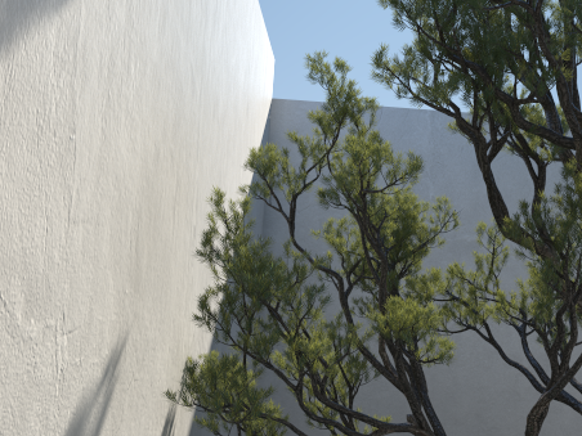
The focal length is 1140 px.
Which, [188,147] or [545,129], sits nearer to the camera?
[545,129]

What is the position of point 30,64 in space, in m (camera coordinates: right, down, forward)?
(-0.51, -0.30, 2.38)

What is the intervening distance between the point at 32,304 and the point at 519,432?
5071 millimetres

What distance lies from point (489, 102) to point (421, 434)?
1136 mm

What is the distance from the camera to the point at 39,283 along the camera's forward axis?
98.3 inches

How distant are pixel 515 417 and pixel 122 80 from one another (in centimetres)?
452

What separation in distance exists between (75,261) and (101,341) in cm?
37

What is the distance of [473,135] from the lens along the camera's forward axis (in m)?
4.11

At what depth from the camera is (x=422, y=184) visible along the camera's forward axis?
7.25 meters

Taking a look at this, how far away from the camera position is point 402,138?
730 centimetres

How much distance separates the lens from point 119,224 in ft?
10.6

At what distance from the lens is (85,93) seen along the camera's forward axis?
2819mm

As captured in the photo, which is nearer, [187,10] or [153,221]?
[153,221]

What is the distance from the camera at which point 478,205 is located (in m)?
7.21

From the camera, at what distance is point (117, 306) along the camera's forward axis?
3257 millimetres

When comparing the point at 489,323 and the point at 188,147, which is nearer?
the point at 188,147

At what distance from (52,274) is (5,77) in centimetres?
52

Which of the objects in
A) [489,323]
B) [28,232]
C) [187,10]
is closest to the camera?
[28,232]

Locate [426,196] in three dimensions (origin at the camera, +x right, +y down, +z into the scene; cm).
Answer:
(86, -14, 724)

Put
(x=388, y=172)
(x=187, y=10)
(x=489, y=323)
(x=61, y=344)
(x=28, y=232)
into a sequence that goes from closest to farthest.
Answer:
(x=28, y=232) < (x=61, y=344) < (x=388, y=172) < (x=187, y=10) < (x=489, y=323)

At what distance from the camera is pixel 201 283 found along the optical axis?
4.81 metres

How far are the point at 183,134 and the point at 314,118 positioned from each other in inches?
21.9

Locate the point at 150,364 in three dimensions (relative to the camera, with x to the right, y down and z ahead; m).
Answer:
(-0.46, 0.48, 3.77)
